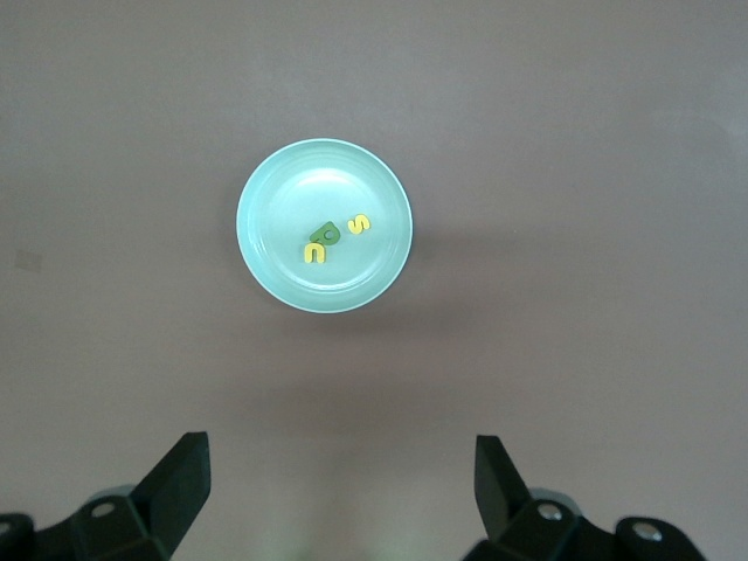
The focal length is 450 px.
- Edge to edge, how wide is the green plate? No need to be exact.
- Roughly 20 centimetres
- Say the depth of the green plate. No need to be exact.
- Roughly 52 centimetres
